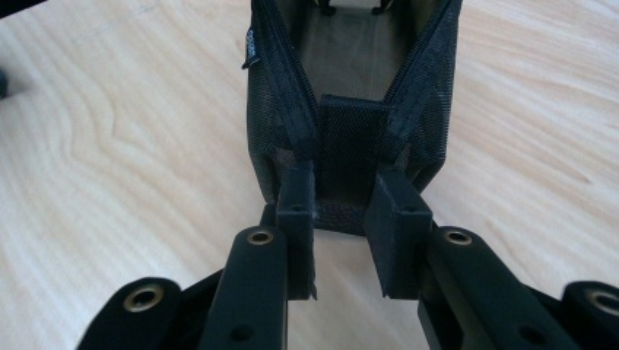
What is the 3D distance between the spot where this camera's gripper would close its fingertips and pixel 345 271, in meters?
0.051

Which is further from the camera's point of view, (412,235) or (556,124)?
(556,124)

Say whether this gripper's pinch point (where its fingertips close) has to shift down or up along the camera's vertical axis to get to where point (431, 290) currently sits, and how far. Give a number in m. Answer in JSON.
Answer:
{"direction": "down", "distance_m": 0.021}

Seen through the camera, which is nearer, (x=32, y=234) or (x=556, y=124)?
(x=32, y=234)

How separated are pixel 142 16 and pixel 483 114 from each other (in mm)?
280

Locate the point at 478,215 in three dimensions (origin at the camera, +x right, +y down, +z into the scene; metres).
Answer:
(0.084, 0.020, 0.157)

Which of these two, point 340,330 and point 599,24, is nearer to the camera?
point 340,330

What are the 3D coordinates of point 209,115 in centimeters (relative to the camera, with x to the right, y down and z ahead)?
(-6.3, -3.8, 20.2)

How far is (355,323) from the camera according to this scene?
0.133m

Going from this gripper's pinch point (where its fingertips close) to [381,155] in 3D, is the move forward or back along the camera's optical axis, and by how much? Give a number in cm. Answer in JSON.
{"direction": "back", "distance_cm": 1.9}

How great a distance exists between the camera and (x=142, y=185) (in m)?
0.176

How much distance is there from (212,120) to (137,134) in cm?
4.7

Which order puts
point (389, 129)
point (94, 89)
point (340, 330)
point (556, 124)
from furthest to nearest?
point (94, 89) > point (556, 124) > point (340, 330) > point (389, 129)

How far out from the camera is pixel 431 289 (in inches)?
2.90

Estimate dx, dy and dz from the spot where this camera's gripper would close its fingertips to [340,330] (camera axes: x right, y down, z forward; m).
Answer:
(0.004, 0.058, 0.020)

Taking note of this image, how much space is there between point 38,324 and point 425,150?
0.576 feet

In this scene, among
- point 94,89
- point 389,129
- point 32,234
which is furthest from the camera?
point 94,89

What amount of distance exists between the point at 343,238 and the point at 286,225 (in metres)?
0.083

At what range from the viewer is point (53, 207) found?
0.559 feet

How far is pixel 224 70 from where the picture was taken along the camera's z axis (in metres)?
0.226

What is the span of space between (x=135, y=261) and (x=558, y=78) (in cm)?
27.5

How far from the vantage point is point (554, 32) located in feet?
0.762

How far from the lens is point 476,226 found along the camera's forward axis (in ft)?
0.505

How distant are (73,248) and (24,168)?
7.2 centimetres

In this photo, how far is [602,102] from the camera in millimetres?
194

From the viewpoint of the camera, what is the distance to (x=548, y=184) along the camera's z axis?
0.542 feet

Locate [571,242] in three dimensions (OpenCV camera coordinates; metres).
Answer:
(0.123, 0.032, 0.148)
